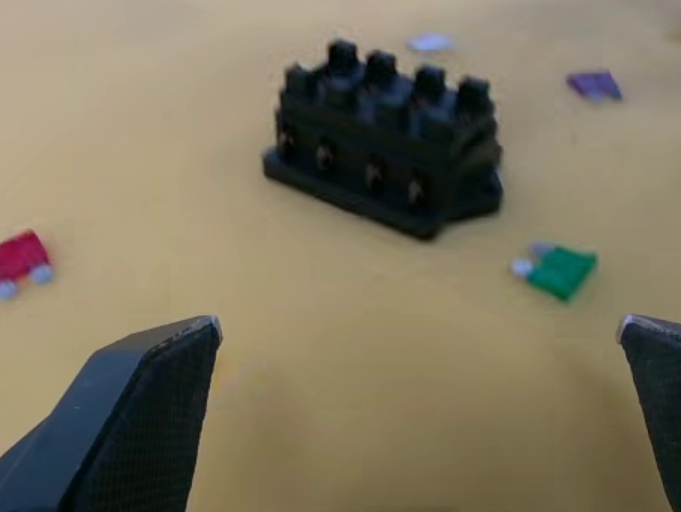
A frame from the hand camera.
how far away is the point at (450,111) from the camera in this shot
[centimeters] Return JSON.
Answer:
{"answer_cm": 18.4}
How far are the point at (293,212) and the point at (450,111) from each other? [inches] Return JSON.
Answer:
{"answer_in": 2.3}
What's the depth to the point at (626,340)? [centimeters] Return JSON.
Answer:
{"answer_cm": 9.7}
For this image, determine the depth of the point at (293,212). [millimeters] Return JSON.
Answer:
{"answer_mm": 194}
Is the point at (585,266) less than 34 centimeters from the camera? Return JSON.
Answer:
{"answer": true}
